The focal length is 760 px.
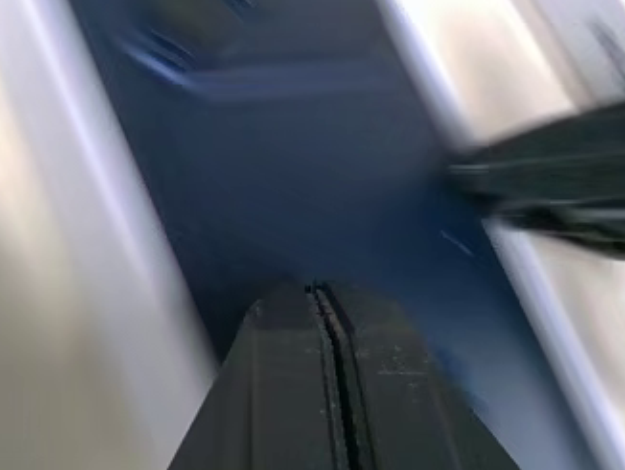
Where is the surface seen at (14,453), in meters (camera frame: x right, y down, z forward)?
(-0.038, 0.028, 0.093)

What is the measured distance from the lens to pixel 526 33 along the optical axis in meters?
0.255

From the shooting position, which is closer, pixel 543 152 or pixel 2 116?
pixel 2 116

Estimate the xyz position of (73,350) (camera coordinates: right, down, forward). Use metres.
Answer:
(-0.033, 0.016, 0.102)

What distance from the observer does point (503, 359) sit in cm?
15.1

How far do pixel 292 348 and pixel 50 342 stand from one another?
0.042m

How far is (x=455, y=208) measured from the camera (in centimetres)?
15.4

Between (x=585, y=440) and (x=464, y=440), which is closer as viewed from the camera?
(x=464, y=440)

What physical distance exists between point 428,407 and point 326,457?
1.1 centimetres

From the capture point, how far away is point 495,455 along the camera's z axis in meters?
0.068

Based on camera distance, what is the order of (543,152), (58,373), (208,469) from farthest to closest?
(543,152), (58,373), (208,469)

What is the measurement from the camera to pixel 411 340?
3.05 inches

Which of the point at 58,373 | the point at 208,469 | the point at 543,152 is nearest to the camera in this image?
the point at 208,469

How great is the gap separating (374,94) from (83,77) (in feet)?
0.205

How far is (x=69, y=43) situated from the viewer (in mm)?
111

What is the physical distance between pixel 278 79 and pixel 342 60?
2.3 centimetres

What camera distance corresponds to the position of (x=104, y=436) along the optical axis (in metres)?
0.101

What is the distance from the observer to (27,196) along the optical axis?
0.105m

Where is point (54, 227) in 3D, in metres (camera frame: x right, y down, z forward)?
(-0.037, -0.001, 0.105)

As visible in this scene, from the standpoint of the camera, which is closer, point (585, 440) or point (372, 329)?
point (372, 329)

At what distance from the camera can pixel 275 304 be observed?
0.088 m

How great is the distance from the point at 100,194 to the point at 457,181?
7.5 centimetres
